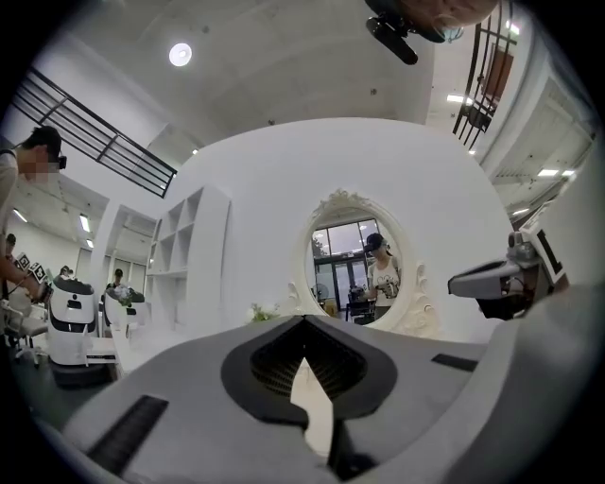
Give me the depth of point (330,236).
about 754 millimeters
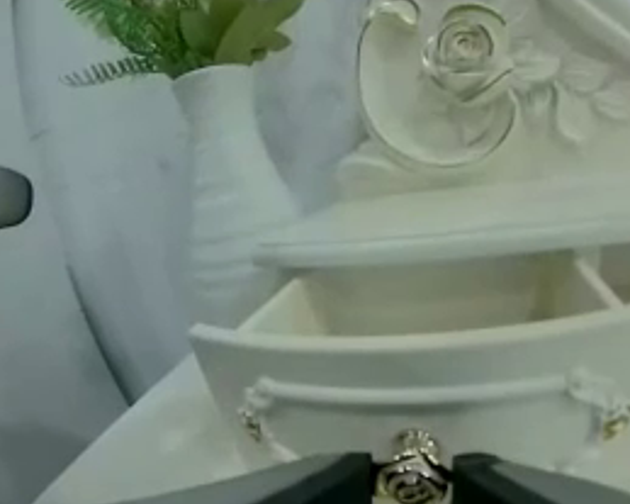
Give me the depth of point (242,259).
about 245 millimeters
